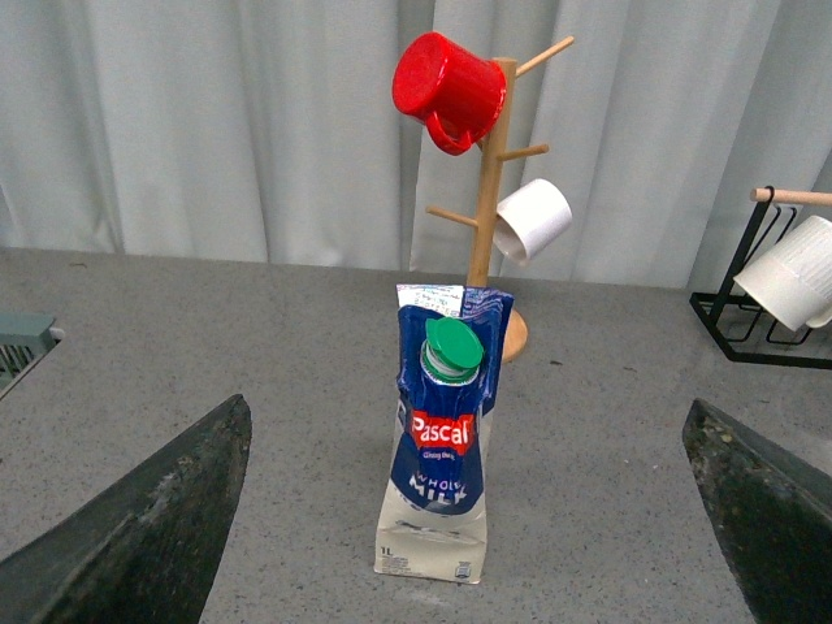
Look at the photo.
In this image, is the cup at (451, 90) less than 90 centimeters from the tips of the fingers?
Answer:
Yes.
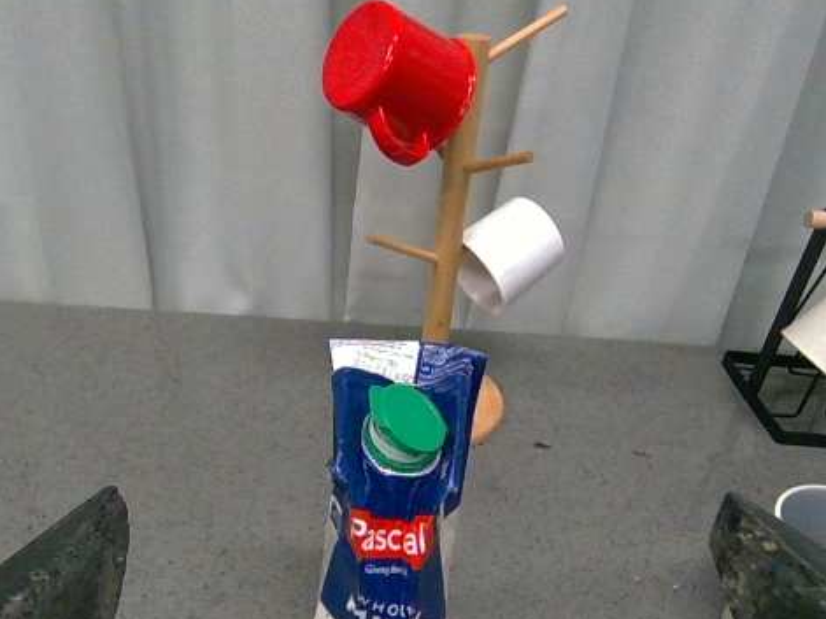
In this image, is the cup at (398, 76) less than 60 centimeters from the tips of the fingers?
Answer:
Yes.
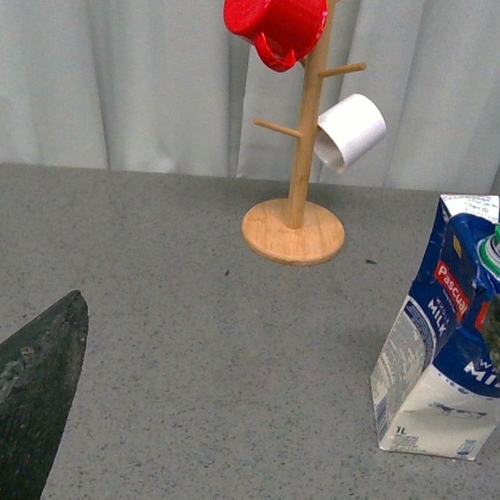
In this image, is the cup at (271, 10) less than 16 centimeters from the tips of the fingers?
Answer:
No.
